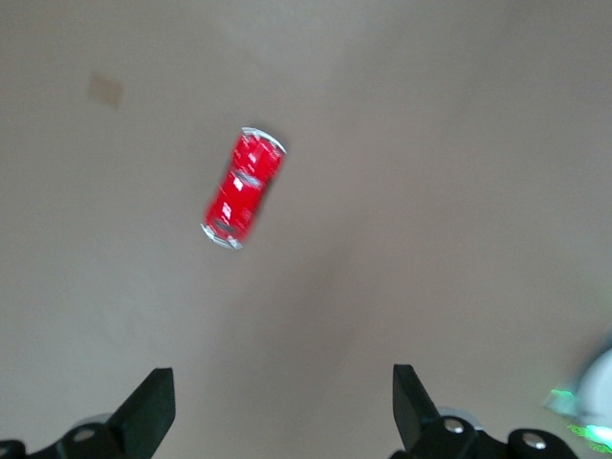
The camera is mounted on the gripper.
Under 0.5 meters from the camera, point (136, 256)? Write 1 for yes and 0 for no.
1
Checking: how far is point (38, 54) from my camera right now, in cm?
32.6 centimeters
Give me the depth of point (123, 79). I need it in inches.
13.3 inches
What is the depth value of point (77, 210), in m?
0.367 meters
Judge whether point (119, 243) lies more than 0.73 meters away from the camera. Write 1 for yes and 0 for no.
0
